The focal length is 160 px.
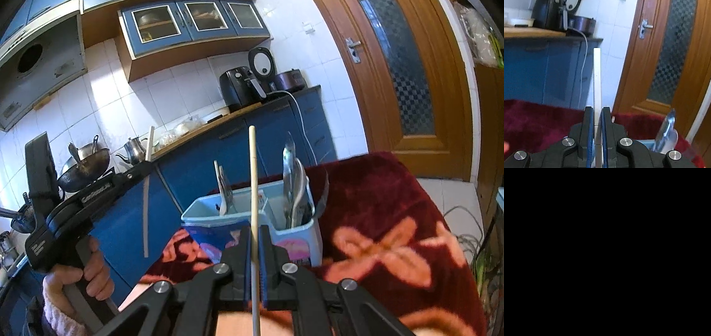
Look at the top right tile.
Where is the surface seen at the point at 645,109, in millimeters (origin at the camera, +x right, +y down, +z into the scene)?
(373, 257, 1491)

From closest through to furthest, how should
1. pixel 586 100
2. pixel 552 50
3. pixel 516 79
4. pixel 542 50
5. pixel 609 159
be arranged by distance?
pixel 609 159 < pixel 516 79 < pixel 542 50 < pixel 552 50 < pixel 586 100

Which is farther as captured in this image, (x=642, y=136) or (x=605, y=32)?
(x=605, y=32)

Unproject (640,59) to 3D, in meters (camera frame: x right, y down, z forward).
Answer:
(0.304, -0.221, 1.390)

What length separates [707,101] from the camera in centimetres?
127.4

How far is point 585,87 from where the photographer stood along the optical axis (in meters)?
1.489

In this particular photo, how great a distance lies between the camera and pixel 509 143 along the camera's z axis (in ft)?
0.932

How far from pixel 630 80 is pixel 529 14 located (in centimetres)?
109.0

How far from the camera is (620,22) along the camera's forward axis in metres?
1.374

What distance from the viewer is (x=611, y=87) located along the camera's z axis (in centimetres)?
156.6

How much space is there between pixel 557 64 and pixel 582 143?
88.0 cm

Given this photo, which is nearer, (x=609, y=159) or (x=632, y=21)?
(x=609, y=159)

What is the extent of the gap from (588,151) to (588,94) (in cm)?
158.4

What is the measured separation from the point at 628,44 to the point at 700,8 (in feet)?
2.567

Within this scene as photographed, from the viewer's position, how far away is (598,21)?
4.686ft

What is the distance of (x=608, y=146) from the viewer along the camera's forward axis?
82 millimetres

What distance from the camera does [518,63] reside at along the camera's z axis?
59.0 cm

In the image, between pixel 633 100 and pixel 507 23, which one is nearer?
pixel 507 23

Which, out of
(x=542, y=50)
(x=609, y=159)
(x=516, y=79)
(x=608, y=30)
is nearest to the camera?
(x=609, y=159)

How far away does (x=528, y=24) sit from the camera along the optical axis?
0.838 meters

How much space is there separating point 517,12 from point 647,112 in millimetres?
1467

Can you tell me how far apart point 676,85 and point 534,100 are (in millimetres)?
1204

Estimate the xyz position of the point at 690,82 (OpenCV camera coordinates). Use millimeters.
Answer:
(780, -2, 1324)
